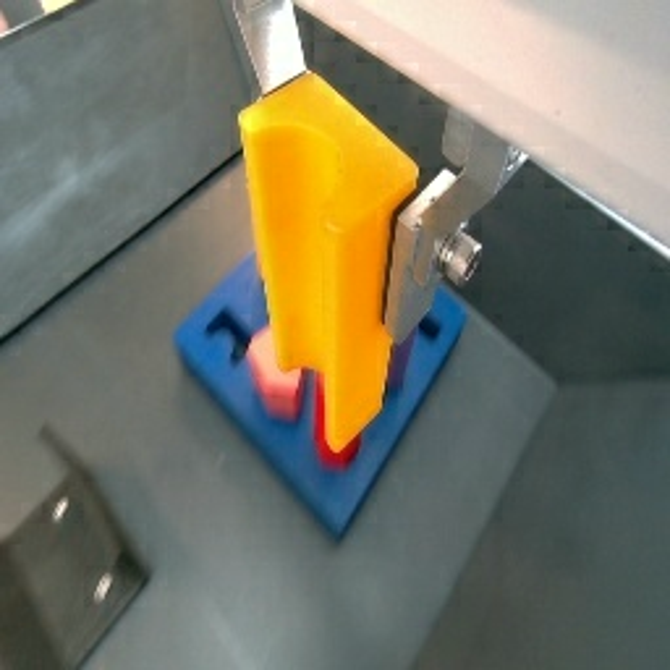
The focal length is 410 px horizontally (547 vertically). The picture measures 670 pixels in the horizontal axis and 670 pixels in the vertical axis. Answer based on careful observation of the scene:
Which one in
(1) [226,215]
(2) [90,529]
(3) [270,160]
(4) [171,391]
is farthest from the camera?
(1) [226,215]

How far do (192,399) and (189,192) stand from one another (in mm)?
245

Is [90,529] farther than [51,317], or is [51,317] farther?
[51,317]

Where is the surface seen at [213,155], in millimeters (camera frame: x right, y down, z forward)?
(-165, -195, 589)

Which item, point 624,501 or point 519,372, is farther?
point 519,372

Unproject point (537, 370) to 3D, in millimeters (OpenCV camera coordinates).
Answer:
(248, 31, 479)

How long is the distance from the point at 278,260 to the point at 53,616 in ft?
1.187

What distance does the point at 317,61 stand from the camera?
1.742ft

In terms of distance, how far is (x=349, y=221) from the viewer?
0.356ft

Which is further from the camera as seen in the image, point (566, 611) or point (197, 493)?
point (197, 493)

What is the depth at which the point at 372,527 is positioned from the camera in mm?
401

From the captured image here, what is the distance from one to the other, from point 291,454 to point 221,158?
0.374m

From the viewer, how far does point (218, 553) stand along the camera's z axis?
0.386 m

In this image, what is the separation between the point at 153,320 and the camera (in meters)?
0.490

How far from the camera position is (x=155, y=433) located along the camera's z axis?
0.433 m

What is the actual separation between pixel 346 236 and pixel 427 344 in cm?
33.8

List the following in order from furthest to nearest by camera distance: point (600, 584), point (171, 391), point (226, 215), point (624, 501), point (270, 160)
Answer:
point (226, 215), point (171, 391), point (624, 501), point (600, 584), point (270, 160)

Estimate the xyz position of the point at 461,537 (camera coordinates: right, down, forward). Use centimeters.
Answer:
(13.2, 15.0, 39.9)

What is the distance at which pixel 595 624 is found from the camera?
0.289 m

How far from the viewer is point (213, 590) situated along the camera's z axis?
0.373 metres

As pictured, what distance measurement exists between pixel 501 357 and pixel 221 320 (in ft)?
1.073

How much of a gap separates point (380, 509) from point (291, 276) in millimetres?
298

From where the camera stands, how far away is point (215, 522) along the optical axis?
15.66 inches
